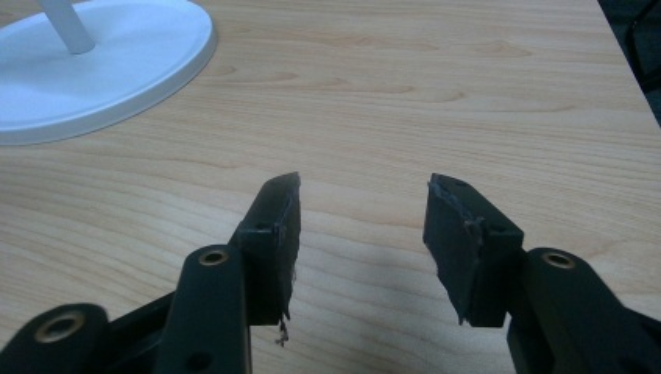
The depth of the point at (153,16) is 31 cm.
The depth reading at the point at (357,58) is 26 cm.
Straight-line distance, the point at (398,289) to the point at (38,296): 16 cm.
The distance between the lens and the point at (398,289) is 14 cm.
